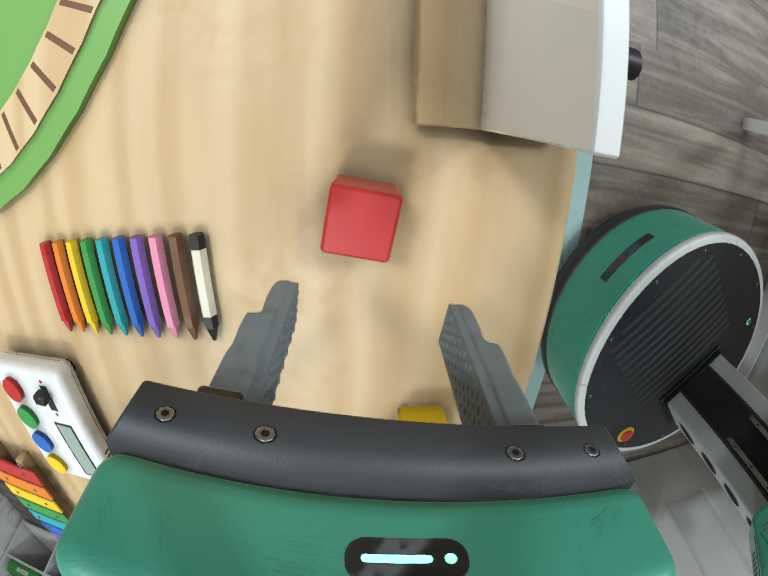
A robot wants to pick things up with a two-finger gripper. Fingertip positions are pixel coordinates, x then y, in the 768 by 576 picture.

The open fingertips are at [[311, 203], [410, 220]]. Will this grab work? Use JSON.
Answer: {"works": true}

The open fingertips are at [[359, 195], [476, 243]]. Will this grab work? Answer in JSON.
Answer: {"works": false, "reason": "finger_hits_object"}

